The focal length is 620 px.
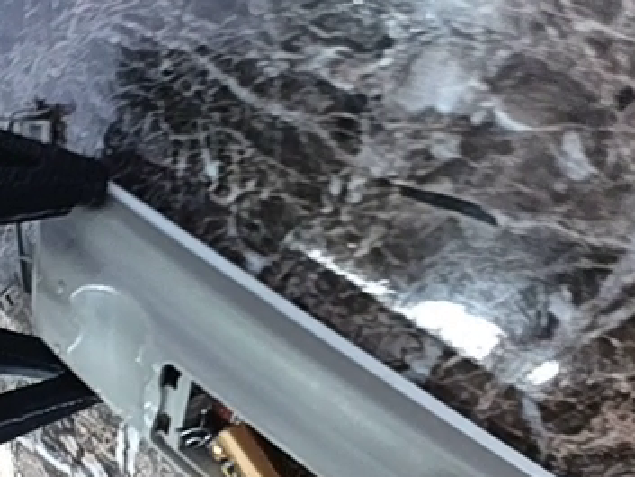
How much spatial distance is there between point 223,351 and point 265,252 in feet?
0.074

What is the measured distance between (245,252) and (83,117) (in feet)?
0.195

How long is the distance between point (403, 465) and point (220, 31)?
0.279 feet

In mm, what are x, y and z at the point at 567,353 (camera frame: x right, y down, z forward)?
(39, 17, 89)

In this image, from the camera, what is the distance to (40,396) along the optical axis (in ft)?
0.450

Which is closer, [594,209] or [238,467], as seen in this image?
[594,209]

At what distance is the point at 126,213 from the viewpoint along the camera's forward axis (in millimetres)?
121

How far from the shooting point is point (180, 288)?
112 mm

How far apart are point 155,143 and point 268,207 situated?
0.111 feet

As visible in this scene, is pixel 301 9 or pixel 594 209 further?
pixel 301 9

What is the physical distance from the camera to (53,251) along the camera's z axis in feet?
0.419

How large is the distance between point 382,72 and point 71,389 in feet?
0.347

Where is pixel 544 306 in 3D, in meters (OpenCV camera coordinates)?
(0.035, 0.010, 0.090)

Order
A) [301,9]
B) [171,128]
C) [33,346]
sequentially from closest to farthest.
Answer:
[301,9] < [171,128] < [33,346]

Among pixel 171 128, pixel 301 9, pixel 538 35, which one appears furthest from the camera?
pixel 171 128

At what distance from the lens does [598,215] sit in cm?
8.2

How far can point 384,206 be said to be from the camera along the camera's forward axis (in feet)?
0.336

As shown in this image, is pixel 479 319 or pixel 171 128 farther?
pixel 171 128

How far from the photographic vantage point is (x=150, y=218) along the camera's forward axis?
0.394ft

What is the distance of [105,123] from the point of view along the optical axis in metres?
0.140

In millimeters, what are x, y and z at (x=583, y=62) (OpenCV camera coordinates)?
(37, -25, 79)

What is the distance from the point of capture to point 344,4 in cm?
9.8

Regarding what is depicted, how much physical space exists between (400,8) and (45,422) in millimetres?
123
